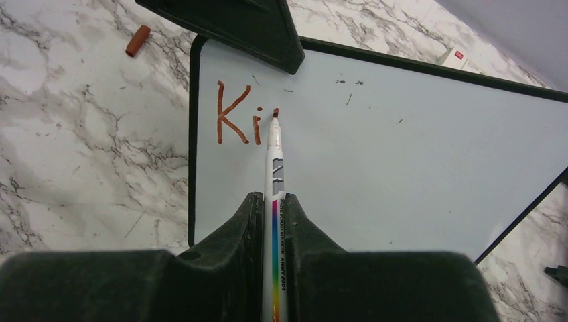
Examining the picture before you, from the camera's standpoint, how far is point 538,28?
1.506 feet

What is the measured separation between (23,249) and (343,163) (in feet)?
0.98

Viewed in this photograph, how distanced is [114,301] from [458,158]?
9.52 inches

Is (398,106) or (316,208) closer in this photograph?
(398,106)

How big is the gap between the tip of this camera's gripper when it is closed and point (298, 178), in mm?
78

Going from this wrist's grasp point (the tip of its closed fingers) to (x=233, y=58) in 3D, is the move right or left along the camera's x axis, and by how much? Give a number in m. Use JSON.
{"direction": "left", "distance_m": 0.025}

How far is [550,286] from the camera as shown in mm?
376

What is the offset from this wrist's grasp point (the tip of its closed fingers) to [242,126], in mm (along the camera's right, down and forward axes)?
(-24, -44, 47)

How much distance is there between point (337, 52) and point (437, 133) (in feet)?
0.31

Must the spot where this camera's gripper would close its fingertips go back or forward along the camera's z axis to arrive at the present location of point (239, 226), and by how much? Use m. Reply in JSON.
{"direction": "back", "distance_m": 0.052}

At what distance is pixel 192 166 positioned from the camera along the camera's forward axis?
0.21 metres

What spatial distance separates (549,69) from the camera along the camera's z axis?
0.49 m

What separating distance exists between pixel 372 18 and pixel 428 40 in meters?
0.10

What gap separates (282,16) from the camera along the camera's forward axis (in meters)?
0.15

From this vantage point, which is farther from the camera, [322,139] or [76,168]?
[76,168]

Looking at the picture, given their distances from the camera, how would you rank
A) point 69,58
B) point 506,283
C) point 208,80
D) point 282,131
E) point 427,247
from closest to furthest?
point 208,80, point 282,131, point 427,247, point 69,58, point 506,283

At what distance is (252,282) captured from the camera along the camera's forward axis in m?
0.10

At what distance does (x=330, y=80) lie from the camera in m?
0.18

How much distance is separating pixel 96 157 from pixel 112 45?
0.462 ft

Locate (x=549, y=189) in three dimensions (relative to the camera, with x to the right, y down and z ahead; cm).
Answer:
(22.2, 2.2, 24.1)

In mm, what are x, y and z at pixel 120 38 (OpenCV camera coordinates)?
(-200, -152, 348)

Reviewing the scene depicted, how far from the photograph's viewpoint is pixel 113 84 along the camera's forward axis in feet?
1.08

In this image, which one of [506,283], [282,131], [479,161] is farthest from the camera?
[506,283]

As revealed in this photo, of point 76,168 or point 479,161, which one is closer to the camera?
point 479,161

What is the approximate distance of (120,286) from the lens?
31 millimetres

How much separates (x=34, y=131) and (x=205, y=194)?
21.5cm

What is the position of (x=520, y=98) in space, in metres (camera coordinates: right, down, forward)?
(0.157, -0.044, 0.192)
